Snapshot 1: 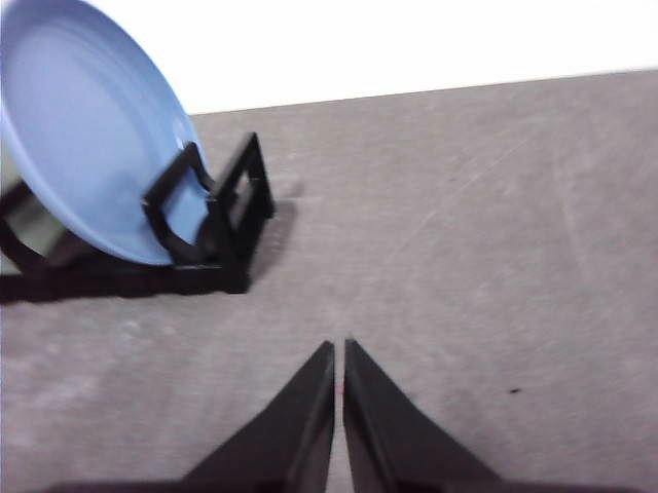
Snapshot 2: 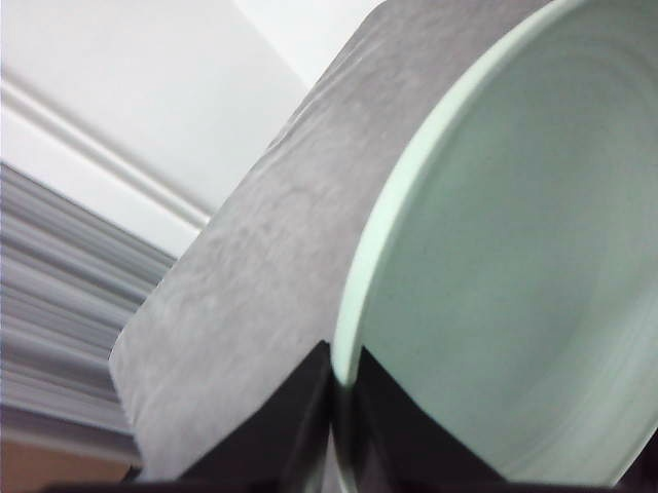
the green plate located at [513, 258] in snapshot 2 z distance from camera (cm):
14.6
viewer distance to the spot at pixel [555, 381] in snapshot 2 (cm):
18.1
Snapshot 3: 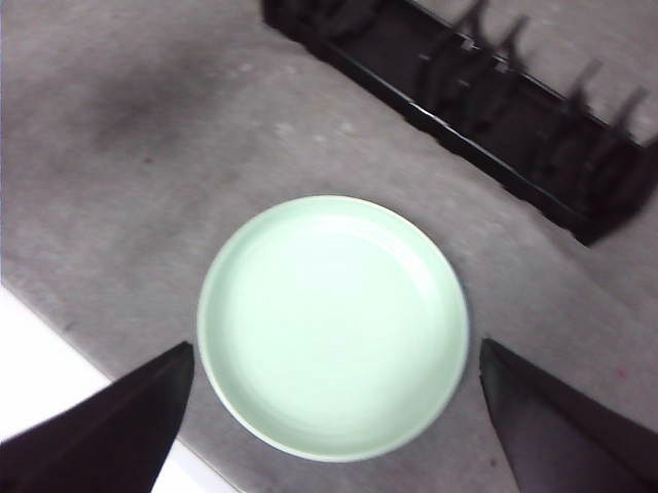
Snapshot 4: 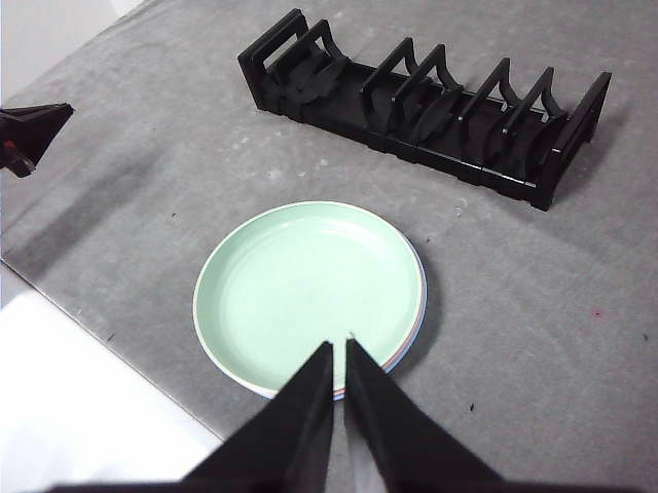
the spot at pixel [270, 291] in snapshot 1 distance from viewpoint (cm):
33.6
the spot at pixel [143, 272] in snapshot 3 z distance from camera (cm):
39.0
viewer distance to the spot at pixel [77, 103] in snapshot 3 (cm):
44.5
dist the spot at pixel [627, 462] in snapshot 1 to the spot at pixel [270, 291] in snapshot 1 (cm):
22.9
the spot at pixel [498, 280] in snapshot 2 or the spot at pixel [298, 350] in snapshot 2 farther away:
spot at pixel [298, 350] in snapshot 2
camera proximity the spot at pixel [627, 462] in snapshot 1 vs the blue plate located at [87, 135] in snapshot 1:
spot at pixel [627, 462] in snapshot 1
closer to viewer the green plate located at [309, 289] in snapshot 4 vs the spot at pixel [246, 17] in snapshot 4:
green plate located at [309, 289] in snapshot 4
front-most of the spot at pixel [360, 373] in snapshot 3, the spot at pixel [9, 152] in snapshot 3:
spot at pixel [360, 373] in snapshot 3
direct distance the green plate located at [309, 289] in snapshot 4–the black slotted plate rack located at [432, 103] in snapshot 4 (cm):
27.3
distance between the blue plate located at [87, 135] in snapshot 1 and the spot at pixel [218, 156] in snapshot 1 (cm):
23.3
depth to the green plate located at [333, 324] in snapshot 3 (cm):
37.6
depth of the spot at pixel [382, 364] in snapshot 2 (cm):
11.9
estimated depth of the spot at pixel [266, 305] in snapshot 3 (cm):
37.7
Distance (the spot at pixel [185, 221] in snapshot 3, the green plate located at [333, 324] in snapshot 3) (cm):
15.9
